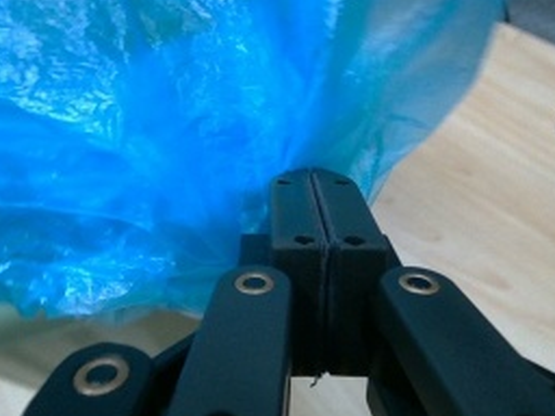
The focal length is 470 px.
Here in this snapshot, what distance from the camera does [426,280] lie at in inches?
2.96

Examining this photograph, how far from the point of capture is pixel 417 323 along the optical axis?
64 millimetres

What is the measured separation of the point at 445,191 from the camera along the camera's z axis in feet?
1.14

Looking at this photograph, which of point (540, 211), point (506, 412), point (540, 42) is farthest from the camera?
point (540, 42)

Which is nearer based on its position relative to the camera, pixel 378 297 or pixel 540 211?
pixel 378 297

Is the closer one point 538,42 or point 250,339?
point 250,339

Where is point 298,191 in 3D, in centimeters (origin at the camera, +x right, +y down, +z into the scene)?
(0.4, -0.4, 10.1)

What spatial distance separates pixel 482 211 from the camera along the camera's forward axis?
13.25 inches

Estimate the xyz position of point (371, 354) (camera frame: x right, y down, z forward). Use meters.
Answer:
(0.016, 0.024, 0.080)

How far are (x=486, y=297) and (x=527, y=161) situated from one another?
0.412ft

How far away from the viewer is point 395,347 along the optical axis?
2.67 inches

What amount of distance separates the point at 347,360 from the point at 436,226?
10.45 inches

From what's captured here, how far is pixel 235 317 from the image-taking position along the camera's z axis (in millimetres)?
66

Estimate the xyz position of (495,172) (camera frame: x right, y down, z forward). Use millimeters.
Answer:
(163, -27, 357)

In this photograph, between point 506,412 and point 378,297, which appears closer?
point 506,412

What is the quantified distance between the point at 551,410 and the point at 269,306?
35mm

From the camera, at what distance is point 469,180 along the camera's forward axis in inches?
13.90

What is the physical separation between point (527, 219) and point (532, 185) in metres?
0.03

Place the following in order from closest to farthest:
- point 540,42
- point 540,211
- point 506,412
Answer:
point 506,412
point 540,211
point 540,42

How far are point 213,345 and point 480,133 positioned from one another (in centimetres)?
37.1

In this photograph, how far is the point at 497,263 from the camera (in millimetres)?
313

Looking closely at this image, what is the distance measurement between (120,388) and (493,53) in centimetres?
47.1

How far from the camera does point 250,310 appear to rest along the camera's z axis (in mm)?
67
